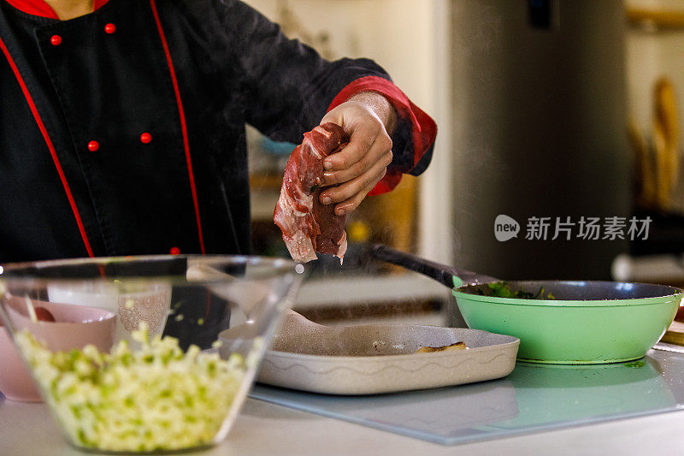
Query: please estimate depth for the raw meat with fat at 304,203
Result: 1.26 m
Query: The pan handle at 429,268 — depth?
Result: 1.47 m
Query: Which one's further back, point 185,117 or point 173,287?
Result: point 185,117
